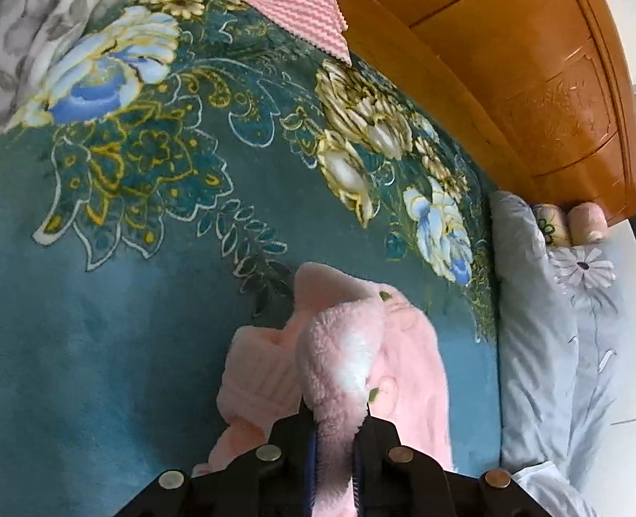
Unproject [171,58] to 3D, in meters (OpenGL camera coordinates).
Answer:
(-0.143, 0.204, -0.244)

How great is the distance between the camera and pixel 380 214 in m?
0.374

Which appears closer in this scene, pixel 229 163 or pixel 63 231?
pixel 63 231

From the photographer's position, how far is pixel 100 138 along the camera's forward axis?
7.13 inches

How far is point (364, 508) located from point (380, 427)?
0.033m

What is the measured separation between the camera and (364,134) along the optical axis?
1.361ft

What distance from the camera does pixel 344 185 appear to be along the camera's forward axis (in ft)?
1.145

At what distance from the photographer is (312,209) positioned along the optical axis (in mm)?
302

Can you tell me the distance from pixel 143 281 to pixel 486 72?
720mm

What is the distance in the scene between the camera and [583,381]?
578 mm

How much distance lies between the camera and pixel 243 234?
0.786ft

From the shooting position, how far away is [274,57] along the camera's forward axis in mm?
346

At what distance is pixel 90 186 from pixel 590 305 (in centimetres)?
101.9

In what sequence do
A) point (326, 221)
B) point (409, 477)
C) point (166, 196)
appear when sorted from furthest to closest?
point (326, 221), point (166, 196), point (409, 477)

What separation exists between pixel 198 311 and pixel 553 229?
1.066 m

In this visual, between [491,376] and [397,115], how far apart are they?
0.472m

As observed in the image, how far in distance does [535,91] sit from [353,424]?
0.795 m

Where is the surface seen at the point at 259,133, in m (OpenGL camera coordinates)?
(-0.056, 0.124, -0.291)

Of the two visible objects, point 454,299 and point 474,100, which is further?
point 474,100

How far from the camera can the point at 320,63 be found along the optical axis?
1.352 ft

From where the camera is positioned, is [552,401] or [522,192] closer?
[552,401]

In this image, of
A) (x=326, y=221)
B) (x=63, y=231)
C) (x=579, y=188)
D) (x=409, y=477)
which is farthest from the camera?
(x=579, y=188)

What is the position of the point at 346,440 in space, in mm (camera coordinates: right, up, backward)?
(9, -57, -88)
